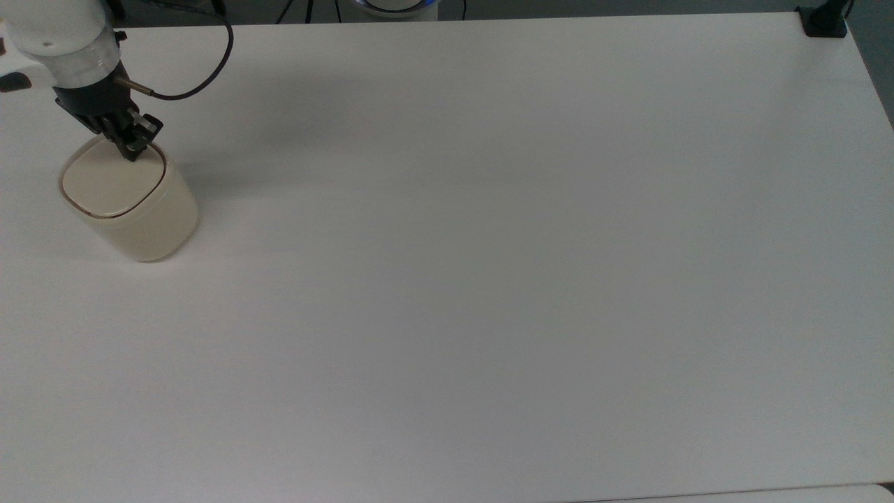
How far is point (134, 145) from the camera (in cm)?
75.4
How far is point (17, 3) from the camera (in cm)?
52.4
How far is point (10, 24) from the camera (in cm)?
55.5
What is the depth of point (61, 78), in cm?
61.0
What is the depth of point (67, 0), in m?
0.55
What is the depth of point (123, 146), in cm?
77.0
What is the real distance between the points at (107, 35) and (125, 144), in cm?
18.0
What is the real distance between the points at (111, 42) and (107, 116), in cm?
10.9
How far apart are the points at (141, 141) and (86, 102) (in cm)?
8.9
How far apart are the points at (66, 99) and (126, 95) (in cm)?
5.8
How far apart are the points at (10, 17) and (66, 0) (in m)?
0.05
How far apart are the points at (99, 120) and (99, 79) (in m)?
0.10
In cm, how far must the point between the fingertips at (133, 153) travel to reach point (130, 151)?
2.1
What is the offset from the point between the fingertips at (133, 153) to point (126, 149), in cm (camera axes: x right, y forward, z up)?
0.6, -3.1, 0.0
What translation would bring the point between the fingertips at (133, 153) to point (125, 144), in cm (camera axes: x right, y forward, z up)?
1.2, -4.5, 0.3
